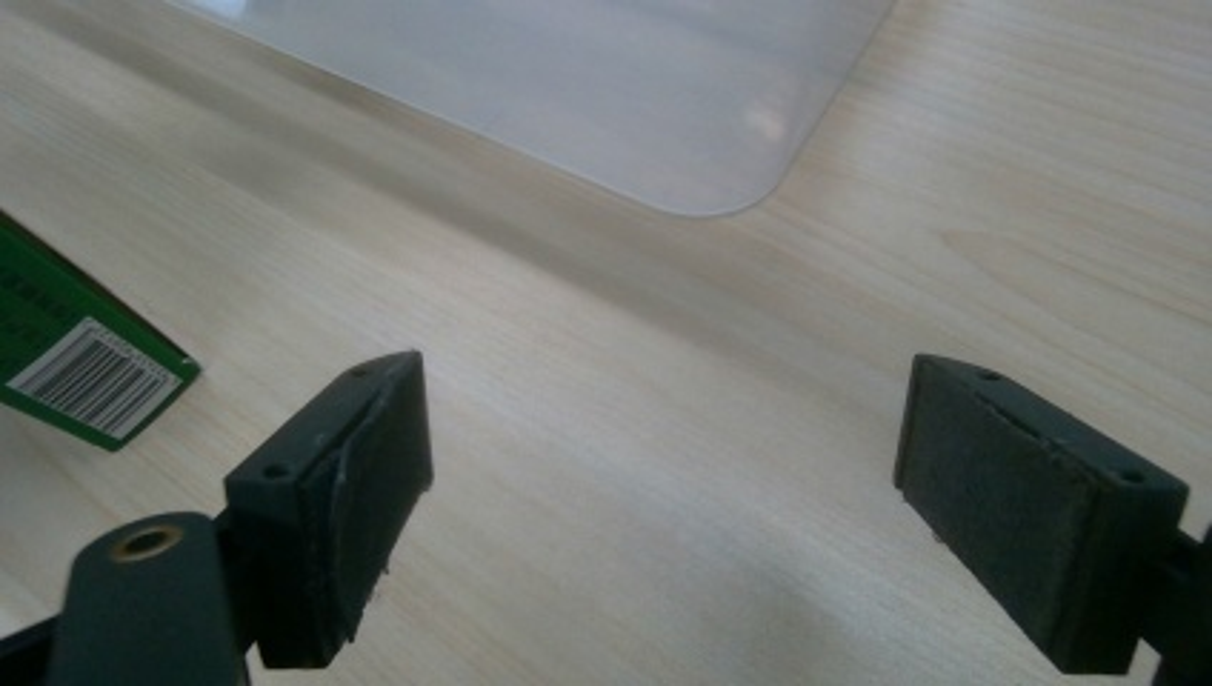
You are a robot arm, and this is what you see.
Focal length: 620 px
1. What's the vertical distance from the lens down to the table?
around 14.4 cm
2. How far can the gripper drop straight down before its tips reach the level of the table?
around 4.4 cm
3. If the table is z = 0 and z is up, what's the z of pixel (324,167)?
around 0.0 cm
